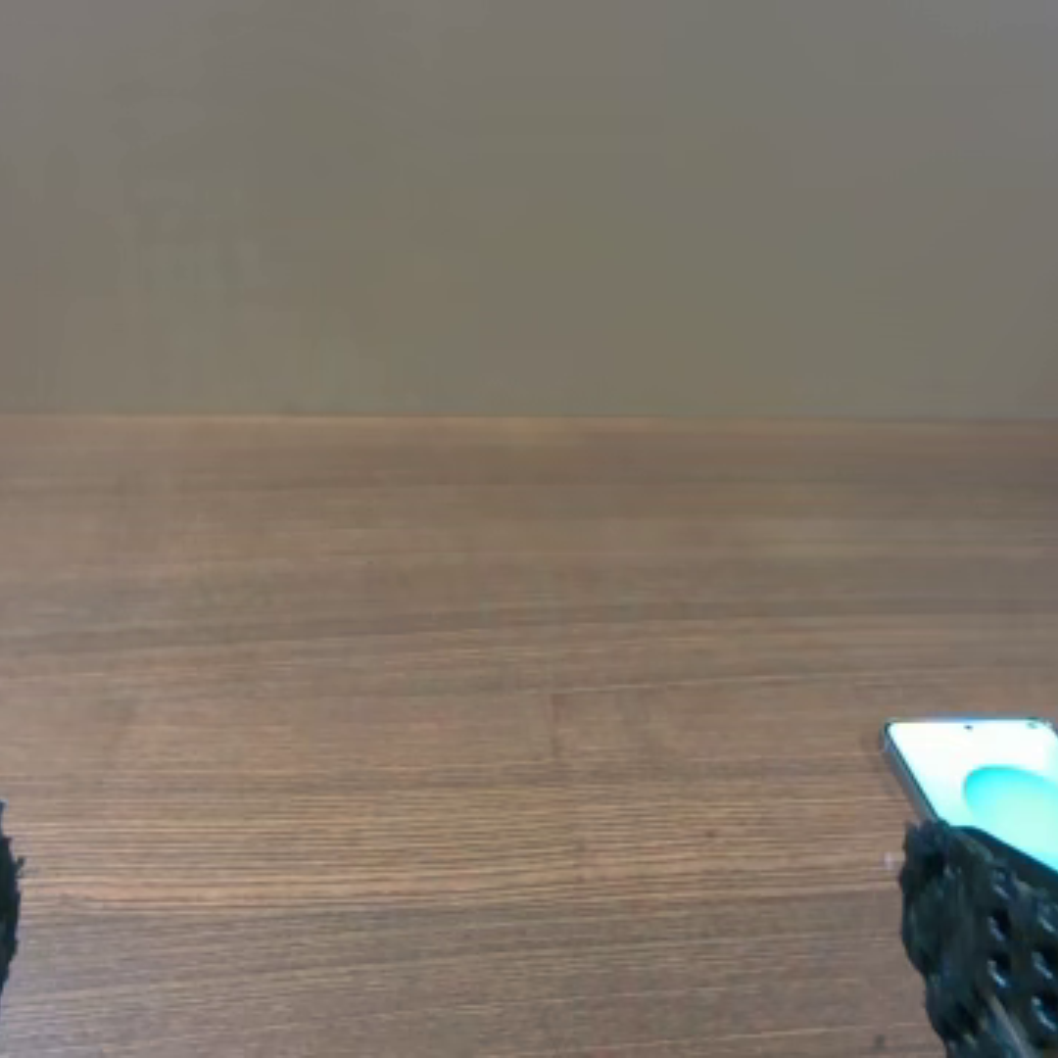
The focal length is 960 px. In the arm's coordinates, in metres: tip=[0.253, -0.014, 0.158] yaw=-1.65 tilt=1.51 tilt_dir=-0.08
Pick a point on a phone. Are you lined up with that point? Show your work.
Phone: at (997, 777)
Going straight down, the gripper lands: below the picture
Gap right in the picture ~ 0.198 m
Gap up in the picture ~ 0.193 m
Picture right, in the arm's axes = (cos(yaw), sin(yaw)) = (cos(-1.65), sin(-1.65)) = (-0.079, -0.997)
Picture up, in the arm's axes = (-sin(yaw), cos(yaw)) = (0.997, -0.079)
Move = gap right * picture right + gap up * picture up = 0.198 * (-0.079, -0.997) + 0.193 * (0.997, -0.079) = (0.177, -0.213) m
Goal = tip + move = (0.253, -0.014) + (0.177, -0.213) = (0.430, -0.227) m
Length of the move = sqrt(0.177**2 + (-0.213)**2) = 0.277 m
Lined up (within 0.02 m)? 0.277 >= 0.02, so no
